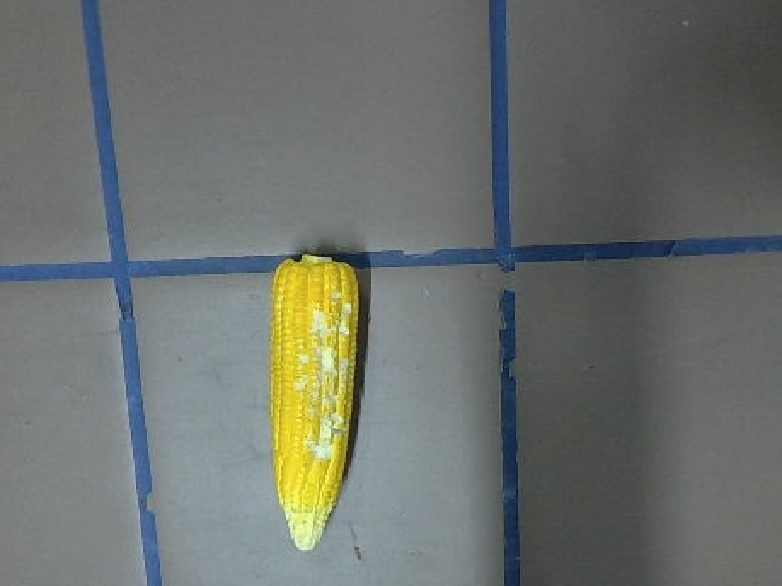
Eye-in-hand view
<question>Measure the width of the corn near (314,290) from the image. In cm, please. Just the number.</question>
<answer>4.7</answer>
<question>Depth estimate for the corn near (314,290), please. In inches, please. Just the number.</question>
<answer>17.8</answer>
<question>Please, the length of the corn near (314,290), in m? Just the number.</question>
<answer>0.178</answer>
